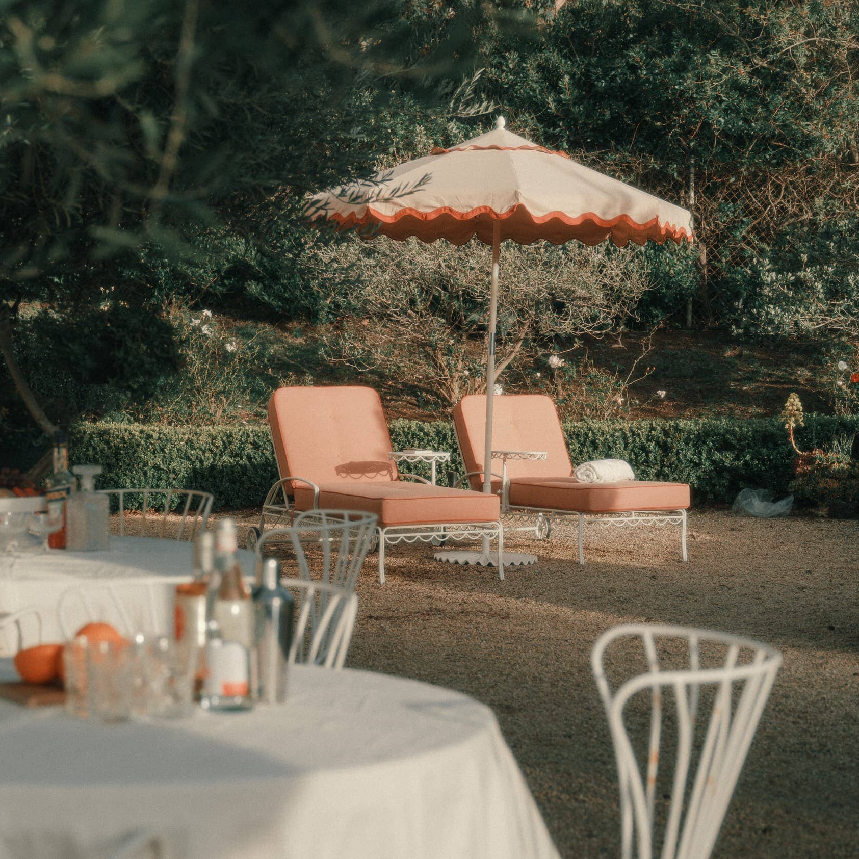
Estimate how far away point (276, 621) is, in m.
2.520
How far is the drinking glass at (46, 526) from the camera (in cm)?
469.9
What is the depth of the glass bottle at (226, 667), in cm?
245.5
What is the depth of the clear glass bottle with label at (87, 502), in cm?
477.0
